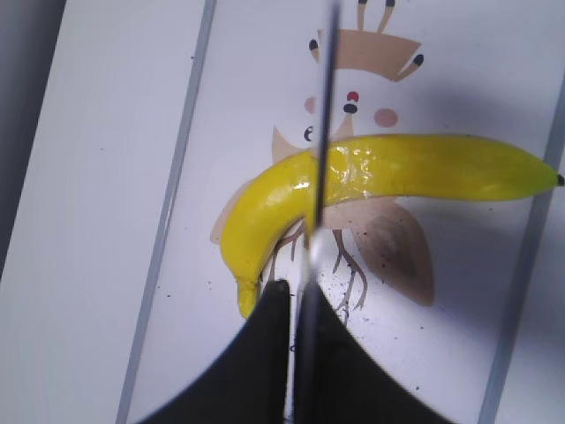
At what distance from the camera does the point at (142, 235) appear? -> ~11.6 inches
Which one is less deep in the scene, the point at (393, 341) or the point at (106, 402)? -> The point at (393, 341)
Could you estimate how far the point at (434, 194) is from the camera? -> ~8.8 inches
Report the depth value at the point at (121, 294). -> ~11.9 inches
